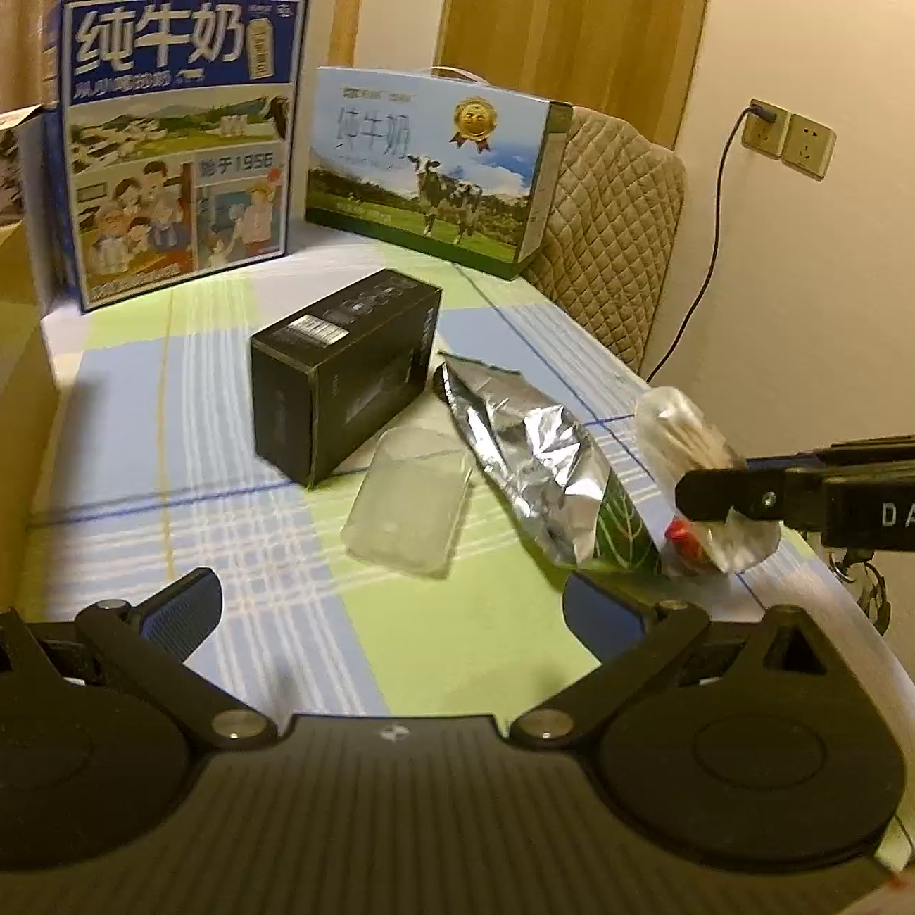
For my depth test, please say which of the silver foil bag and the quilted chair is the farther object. Looks like the quilted chair.
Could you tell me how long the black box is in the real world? close to 13.9 cm
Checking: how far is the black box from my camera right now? The camera is 25.9 cm from the black box.
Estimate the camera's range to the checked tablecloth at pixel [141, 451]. Close to 28.9 cm.
